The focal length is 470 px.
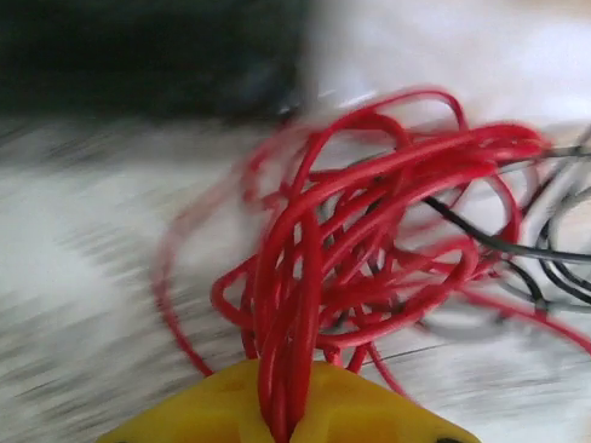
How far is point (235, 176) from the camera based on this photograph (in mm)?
127

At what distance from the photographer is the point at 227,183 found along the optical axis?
12.6 centimetres

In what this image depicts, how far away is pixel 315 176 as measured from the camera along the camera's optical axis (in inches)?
5.03

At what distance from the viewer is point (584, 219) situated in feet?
0.52

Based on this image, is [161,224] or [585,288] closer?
[161,224]

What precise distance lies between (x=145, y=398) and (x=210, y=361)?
1.6 centimetres

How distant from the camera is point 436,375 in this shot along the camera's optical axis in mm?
126

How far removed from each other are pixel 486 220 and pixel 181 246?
92 mm

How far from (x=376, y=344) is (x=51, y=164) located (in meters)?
0.09

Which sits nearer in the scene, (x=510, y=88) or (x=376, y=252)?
(x=376, y=252)

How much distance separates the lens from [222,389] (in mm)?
79

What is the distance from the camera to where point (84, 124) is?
0.392ft

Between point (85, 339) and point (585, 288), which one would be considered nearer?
point (85, 339)

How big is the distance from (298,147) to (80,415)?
87 millimetres

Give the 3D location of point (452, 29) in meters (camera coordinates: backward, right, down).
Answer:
(-0.170, 0.056, -0.069)

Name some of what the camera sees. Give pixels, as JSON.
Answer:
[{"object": "red cables", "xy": [367, 229]}]

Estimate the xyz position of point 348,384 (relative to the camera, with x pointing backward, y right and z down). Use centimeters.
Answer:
(-8.0, 0.9, 2.7)

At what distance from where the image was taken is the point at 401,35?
0.16m
